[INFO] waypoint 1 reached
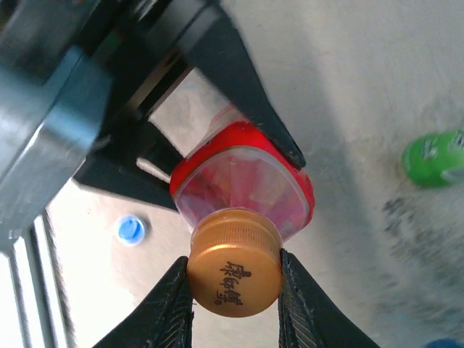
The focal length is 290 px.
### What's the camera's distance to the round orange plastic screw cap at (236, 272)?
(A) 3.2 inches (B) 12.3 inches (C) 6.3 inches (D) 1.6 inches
(A) 3.2 inches

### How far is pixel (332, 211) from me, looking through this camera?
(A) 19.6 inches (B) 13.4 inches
(B) 13.4 inches

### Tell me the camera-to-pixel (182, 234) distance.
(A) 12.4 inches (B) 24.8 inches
(A) 12.4 inches

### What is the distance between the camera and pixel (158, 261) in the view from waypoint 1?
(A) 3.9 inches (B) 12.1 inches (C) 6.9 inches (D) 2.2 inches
(B) 12.1 inches

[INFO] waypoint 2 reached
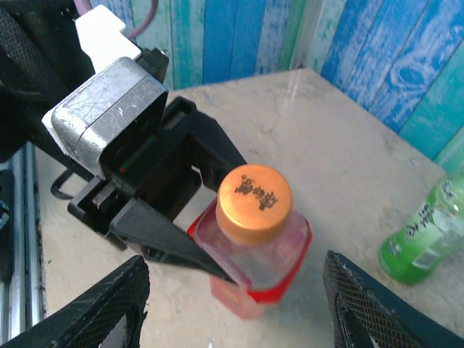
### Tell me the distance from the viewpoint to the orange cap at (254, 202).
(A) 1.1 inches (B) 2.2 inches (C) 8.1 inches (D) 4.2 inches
(D) 4.2 inches

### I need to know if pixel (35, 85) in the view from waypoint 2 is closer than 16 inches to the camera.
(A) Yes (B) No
(A) Yes

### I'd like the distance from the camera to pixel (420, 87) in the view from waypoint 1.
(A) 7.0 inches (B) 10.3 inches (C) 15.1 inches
(C) 15.1 inches

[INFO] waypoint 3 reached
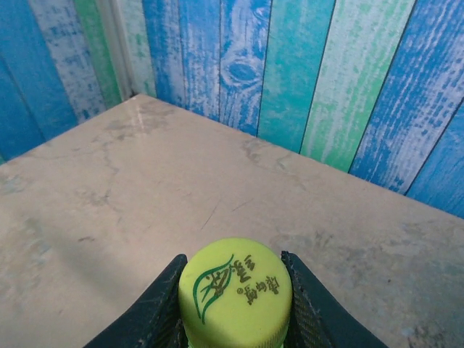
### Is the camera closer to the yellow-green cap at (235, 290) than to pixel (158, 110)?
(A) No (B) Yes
(B) Yes

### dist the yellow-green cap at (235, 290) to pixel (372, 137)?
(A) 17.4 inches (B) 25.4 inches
(A) 17.4 inches

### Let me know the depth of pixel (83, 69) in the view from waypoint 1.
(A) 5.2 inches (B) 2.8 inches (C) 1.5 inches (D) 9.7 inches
(B) 2.8 inches

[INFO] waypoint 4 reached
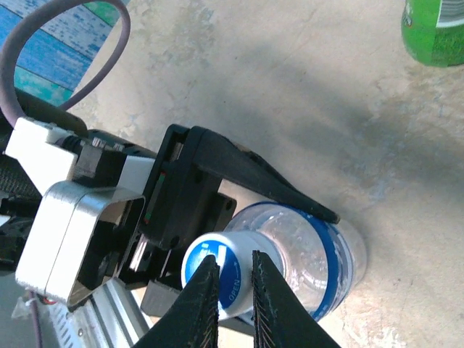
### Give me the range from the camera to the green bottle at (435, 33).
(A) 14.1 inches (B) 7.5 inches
(B) 7.5 inches

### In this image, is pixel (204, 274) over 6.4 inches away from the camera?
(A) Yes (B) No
(B) No

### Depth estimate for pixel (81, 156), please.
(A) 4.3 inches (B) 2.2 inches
(A) 4.3 inches

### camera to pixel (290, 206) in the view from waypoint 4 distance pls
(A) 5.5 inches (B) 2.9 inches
(A) 5.5 inches

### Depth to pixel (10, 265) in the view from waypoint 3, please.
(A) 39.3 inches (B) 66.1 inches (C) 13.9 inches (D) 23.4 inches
(C) 13.9 inches

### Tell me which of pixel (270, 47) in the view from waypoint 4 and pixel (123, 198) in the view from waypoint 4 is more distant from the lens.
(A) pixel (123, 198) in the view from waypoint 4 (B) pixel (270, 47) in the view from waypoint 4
(B) pixel (270, 47) in the view from waypoint 4

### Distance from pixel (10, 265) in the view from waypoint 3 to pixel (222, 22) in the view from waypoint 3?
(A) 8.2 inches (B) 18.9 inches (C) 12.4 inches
(B) 18.9 inches

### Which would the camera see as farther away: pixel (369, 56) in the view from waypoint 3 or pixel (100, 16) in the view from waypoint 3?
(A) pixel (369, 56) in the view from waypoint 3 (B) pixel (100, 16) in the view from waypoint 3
(B) pixel (100, 16) in the view from waypoint 3

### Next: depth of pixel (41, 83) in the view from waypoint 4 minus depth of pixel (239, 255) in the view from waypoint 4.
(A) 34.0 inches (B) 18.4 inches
(B) 18.4 inches

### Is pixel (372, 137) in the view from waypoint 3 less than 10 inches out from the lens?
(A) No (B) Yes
(A) No

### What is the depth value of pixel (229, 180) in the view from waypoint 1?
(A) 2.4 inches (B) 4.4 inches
(B) 4.4 inches

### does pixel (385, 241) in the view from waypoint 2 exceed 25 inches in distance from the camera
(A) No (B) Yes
(A) No

